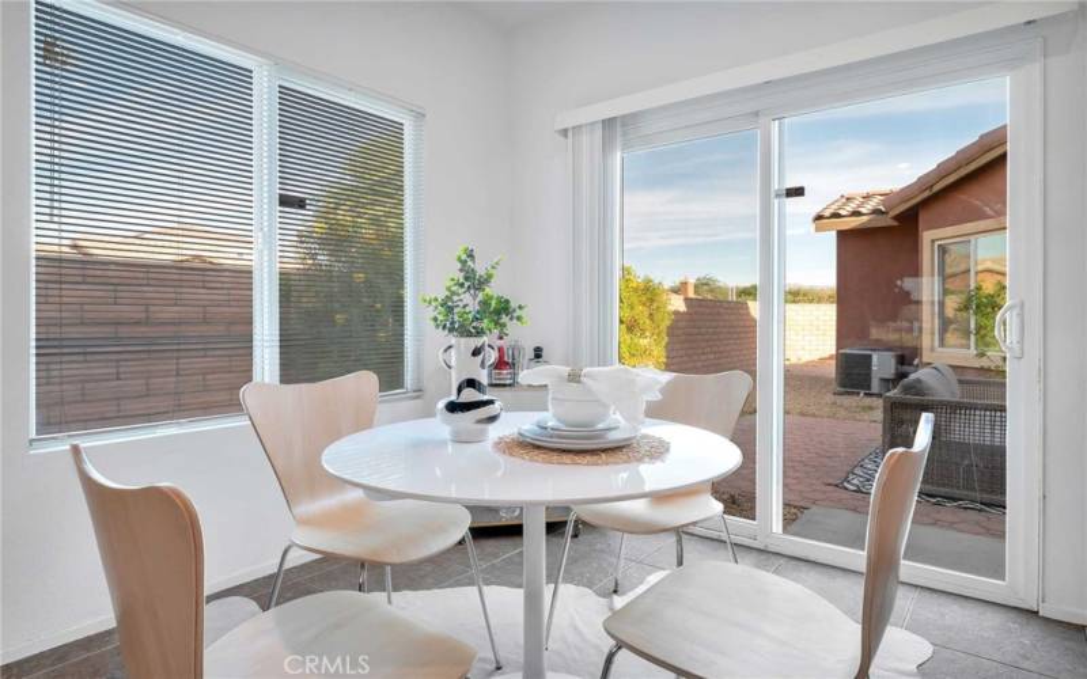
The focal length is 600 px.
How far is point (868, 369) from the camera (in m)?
2.76
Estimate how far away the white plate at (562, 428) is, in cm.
163.6
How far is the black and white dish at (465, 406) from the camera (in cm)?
165.8
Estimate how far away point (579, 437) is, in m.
1.56
